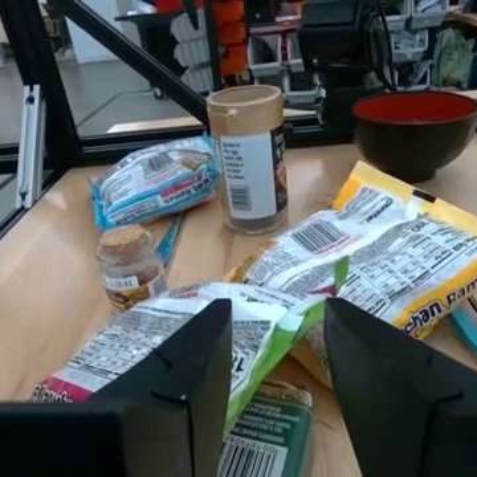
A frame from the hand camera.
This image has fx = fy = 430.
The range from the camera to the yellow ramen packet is 235 millimetres.
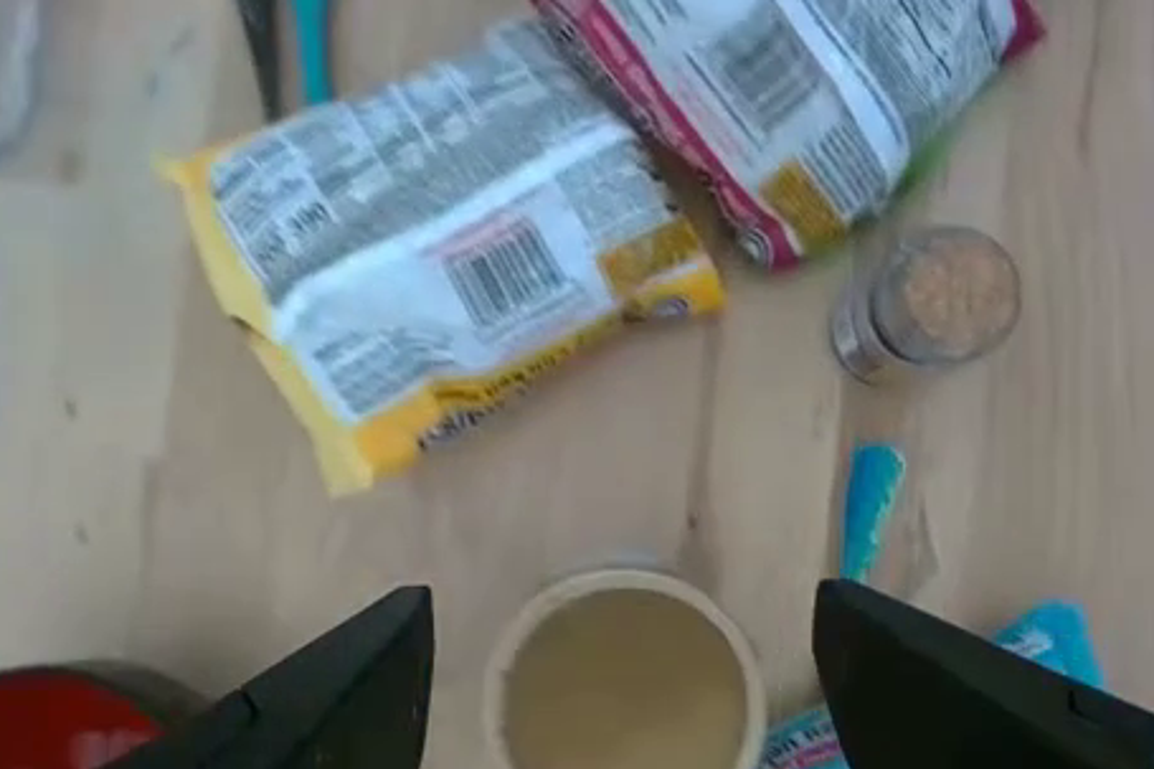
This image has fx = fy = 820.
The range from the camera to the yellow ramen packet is 242 millimetres.
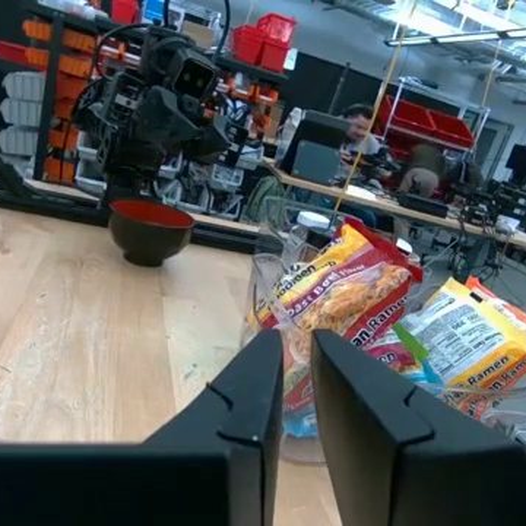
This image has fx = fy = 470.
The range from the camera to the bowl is 583 millimetres.
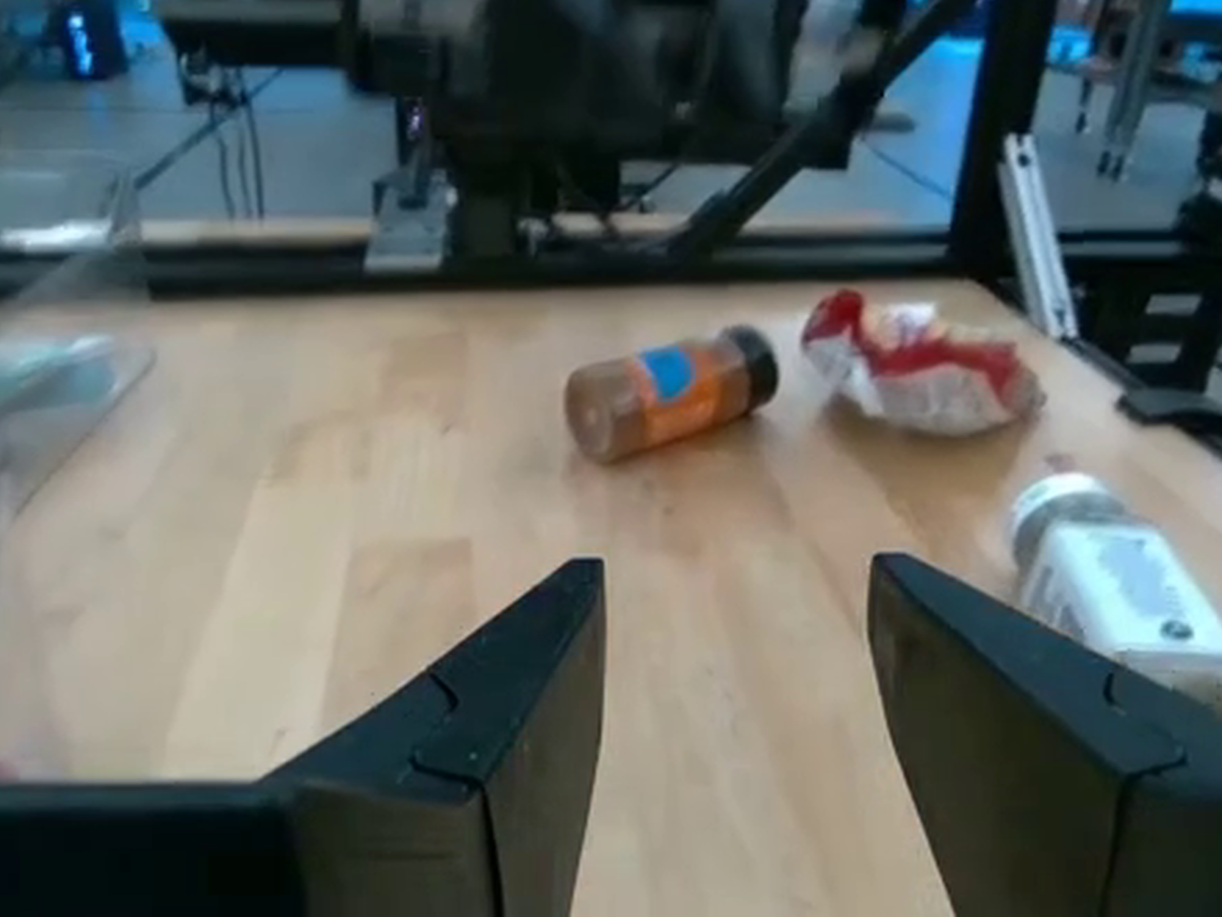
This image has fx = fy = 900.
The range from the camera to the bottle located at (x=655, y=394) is 413 millimetres.
